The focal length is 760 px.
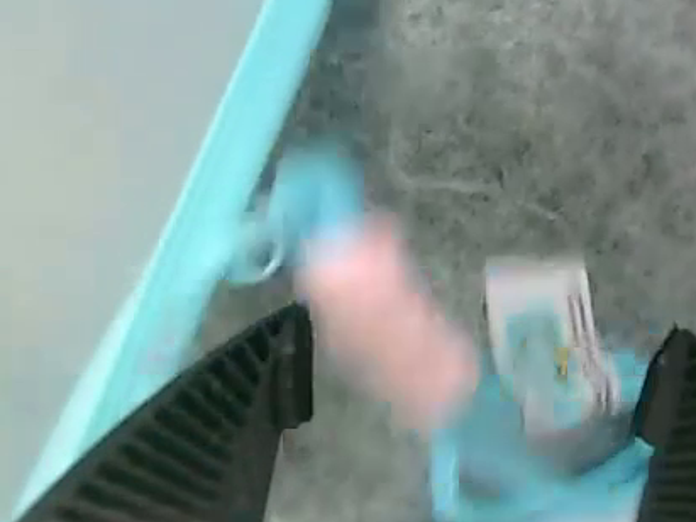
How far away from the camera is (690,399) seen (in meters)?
0.105

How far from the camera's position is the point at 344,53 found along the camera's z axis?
0.172 meters

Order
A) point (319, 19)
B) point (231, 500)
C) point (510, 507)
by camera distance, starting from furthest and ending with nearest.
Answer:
point (510, 507) → point (319, 19) → point (231, 500)

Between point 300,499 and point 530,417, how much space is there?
0.198 ft

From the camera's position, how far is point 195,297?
0.561 feet

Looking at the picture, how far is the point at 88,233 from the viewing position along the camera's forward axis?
0.179m

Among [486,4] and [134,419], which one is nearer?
[134,419]

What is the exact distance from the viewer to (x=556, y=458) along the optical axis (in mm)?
189

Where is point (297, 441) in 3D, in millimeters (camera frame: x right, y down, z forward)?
(-12, 44, 192)

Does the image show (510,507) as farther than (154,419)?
Yes

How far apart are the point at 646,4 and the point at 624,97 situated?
2.2 centimetres

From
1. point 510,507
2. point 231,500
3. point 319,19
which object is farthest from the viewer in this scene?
point 510,507

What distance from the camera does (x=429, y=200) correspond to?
0.595ft

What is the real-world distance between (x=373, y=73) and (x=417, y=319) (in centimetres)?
5.9

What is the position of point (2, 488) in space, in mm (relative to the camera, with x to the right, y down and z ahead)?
(-84, 55, 195)

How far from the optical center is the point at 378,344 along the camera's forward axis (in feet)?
0.605

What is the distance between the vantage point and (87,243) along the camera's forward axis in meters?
0.180

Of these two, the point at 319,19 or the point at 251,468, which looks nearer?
the point at 251,468

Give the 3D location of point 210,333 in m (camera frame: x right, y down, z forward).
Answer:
(-0.033, 0.017, 0.187)

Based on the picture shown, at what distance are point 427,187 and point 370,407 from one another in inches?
2.20

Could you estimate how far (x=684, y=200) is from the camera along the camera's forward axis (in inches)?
7.21

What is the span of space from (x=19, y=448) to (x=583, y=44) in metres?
0.166

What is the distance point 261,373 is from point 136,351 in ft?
0.229
